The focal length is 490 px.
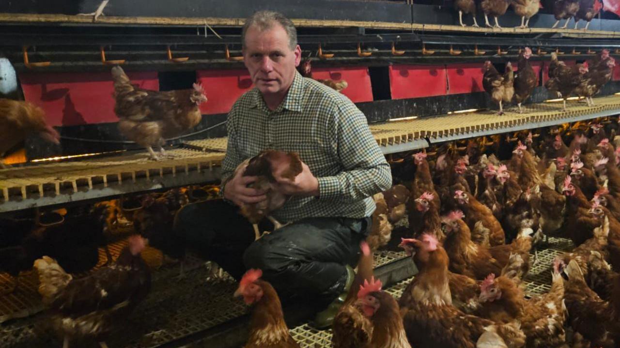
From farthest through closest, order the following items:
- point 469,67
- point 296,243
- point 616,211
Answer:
1. point 469,67
2. point 616,211
3. point 296,243

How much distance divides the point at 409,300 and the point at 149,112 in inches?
72.4

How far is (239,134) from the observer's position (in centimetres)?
262

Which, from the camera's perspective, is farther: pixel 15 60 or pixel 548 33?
pixel 548 33

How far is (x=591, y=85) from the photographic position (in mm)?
6273

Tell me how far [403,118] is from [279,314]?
3.79 meters

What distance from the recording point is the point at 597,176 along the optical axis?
435 cm

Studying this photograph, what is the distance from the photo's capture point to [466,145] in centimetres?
555

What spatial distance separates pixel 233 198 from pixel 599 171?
3614 millimetres

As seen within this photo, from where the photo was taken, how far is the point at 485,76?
600 centimetres

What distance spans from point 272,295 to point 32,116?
168 cm

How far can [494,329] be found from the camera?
2049 mm

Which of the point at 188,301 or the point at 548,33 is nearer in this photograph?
the point at 188,301

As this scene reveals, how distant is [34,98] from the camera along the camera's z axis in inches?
125

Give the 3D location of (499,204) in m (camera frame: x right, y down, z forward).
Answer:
(1.48, 0.24, 3.86)

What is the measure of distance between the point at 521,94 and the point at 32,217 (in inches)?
208

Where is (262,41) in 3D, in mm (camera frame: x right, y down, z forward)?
(-211, -590, 2195)

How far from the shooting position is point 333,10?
468 cm

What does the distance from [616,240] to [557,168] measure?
1.84 m

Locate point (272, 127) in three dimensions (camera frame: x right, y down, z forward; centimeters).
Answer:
(-19, -23, 246)

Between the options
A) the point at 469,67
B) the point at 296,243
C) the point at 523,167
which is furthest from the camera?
the point at 469,67

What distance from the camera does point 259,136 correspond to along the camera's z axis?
2518 mm

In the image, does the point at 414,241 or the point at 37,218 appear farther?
the point at 37,218
